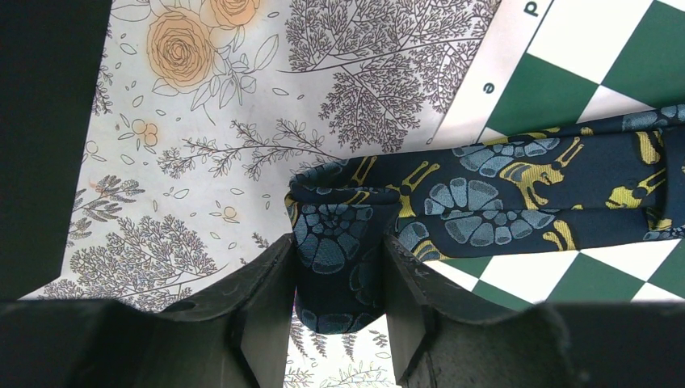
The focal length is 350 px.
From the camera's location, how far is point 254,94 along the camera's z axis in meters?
0.185

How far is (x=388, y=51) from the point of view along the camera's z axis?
169mm

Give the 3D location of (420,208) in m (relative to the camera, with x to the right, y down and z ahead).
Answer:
(0.039, 0.006, 0.177)

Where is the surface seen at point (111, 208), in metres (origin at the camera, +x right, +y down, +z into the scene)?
(-0.148, 0.007, 0.219)

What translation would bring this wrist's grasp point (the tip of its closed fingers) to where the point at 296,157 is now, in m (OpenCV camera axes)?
(-0.024, -0.041, 0.041)

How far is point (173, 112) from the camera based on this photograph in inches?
7.68

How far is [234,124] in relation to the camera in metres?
0.191

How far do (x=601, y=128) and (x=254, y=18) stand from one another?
0.567 ft

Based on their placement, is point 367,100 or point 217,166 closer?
point 367,100

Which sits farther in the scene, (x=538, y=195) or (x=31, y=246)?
(x=31, y=246)

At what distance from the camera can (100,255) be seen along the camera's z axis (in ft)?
0.757

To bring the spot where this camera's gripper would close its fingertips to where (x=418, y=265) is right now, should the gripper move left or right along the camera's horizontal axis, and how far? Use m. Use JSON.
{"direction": "right", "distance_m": 0.024}

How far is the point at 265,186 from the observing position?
0.198 metres

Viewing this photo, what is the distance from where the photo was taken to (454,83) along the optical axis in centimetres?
16.8

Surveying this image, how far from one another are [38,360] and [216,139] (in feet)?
0.580

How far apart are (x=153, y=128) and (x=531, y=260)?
223mm

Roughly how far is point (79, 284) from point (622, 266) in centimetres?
33.6

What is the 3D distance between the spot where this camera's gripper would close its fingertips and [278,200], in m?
0.064

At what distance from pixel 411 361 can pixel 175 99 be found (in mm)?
183

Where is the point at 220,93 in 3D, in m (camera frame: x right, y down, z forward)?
(-0.067, -0.057, 0.188)

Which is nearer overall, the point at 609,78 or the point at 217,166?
the point at 609,78

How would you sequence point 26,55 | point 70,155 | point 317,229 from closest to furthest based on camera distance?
point 317,229, point 26,55, point 70,155

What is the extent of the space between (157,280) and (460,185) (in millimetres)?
199

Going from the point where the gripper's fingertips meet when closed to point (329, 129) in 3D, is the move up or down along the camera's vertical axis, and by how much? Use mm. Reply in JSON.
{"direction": "up", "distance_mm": 55}

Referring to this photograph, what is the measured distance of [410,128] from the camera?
0.177 m

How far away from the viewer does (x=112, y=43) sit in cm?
19.0

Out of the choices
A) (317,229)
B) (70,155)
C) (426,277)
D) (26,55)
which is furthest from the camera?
(70,155)
